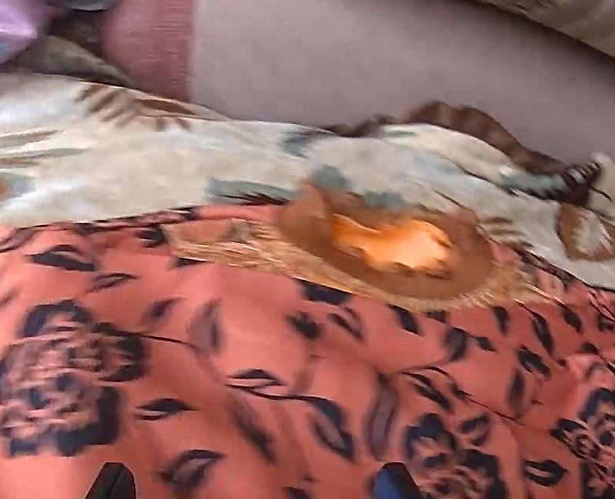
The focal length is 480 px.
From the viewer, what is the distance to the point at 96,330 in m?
0.195

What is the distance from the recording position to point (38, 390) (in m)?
0.164

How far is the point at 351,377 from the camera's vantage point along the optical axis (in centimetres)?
21.6

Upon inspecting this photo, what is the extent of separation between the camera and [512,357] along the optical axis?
257mm

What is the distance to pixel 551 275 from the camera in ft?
1.165

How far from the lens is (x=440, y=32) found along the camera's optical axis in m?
0.459

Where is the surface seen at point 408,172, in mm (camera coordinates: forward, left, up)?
(421, -90, 71)

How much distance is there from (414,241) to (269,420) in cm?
18.0

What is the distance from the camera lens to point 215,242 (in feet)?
0.909

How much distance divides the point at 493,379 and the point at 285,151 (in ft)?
0.833

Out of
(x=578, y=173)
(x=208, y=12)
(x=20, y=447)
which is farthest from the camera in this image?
(x=578, y=173)

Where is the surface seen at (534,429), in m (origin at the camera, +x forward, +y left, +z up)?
(0.226, -0.127, -0.091)

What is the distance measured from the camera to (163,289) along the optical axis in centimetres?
22.9

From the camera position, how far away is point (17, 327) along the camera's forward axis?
0.617ft

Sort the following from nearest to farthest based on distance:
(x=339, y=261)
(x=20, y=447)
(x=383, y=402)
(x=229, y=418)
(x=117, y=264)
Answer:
(x=20, y=447)
(x=229, y=418)
(x=383, y=402)
(x=117, y=264)
(x=339, y=261)

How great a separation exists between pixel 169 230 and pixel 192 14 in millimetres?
261

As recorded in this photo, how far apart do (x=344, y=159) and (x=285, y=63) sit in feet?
0.399

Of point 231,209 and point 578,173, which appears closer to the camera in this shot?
point 231,209

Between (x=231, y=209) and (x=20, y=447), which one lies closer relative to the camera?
(x=20, y=447)

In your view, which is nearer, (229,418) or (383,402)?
(229,418)

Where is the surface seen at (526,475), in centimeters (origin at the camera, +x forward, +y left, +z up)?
(20.0, -11.2, -10.5)

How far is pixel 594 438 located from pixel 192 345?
0.238 m

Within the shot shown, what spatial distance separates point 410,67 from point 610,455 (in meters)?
0.395
